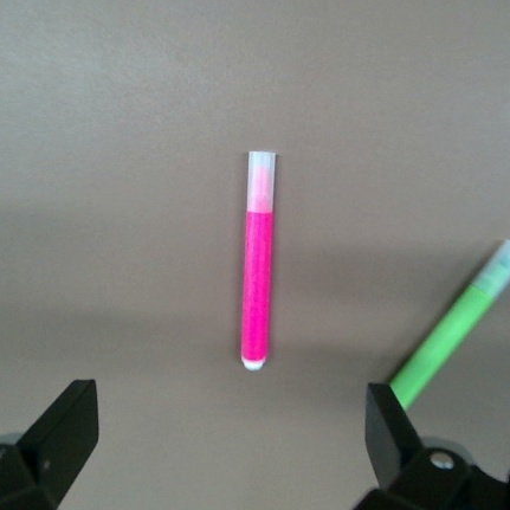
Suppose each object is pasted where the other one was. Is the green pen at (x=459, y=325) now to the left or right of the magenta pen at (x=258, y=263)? left
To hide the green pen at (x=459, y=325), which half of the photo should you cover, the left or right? right
